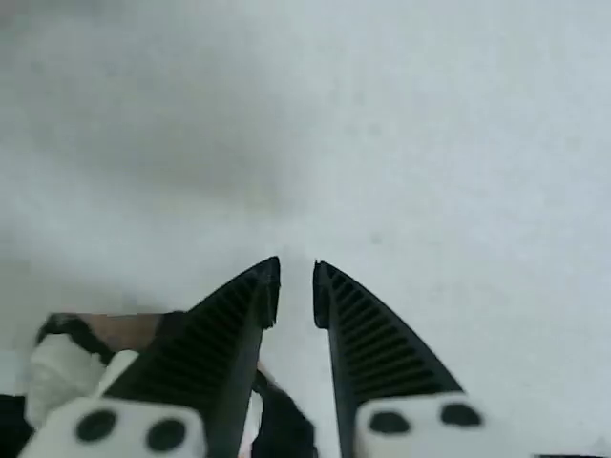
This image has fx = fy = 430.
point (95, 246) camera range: 6.7 inches
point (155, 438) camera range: 2.8 inches
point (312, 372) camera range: 7.5 inches
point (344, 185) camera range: 5.7 inches
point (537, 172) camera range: 5.4 inches
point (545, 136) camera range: 5.2 inches
